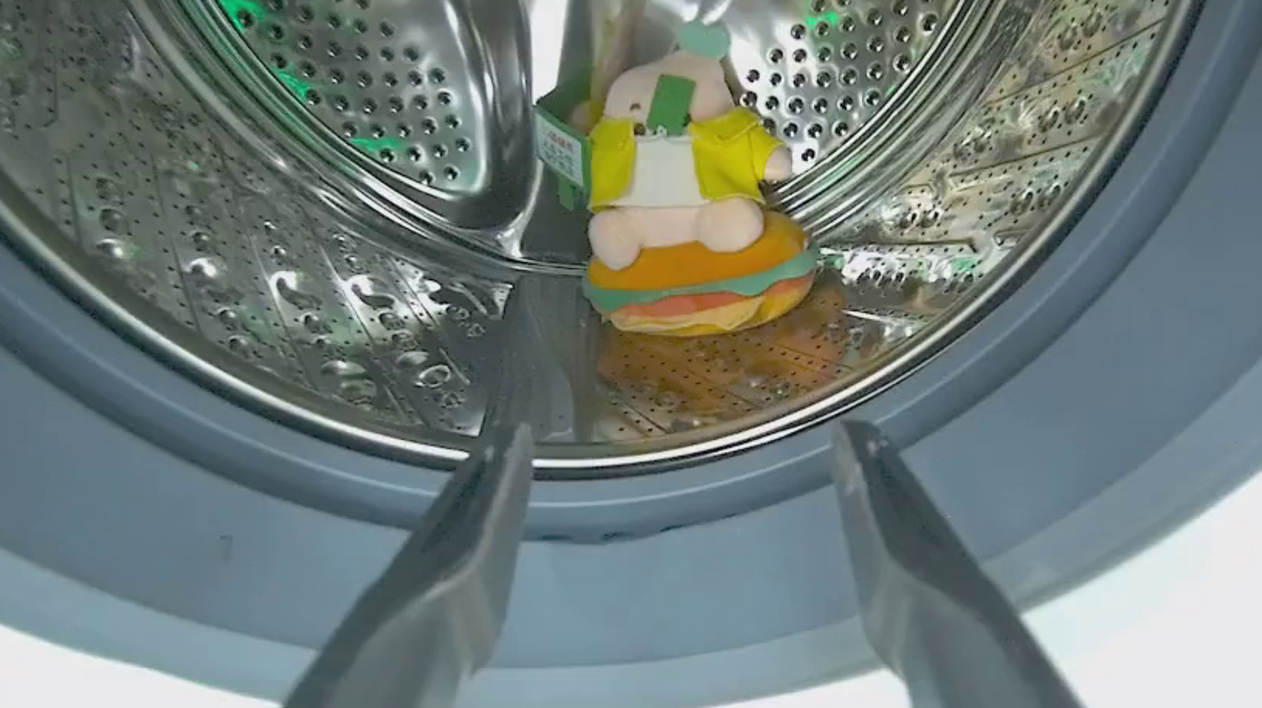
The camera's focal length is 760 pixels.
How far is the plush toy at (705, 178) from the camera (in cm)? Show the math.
Physical span: about 12.2 cm
Edges: (591, 208), (789, 157)
Span in the image = sqrt((789 - 591)^2 + (208 - 157)^2) = 204 px
Distance = focal length * physical span / span in the image = 760 * 12.2 / 204 = 45.5 cm
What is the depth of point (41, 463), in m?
0.184
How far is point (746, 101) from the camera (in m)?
0.455
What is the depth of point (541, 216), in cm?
49.1
